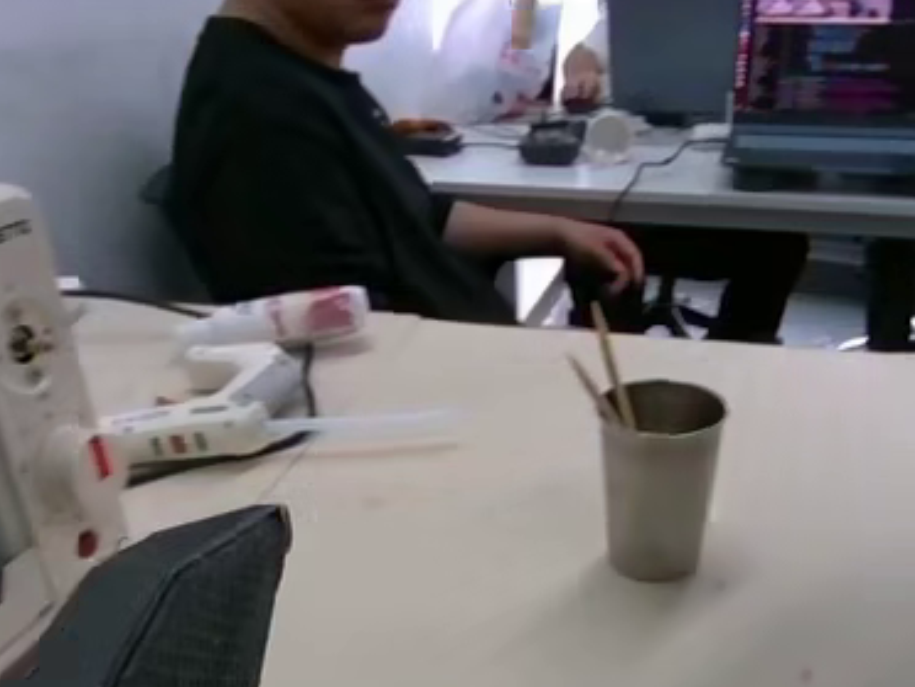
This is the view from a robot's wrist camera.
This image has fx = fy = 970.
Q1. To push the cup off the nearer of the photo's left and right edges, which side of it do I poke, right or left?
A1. Left.

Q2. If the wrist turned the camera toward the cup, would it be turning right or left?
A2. Right.

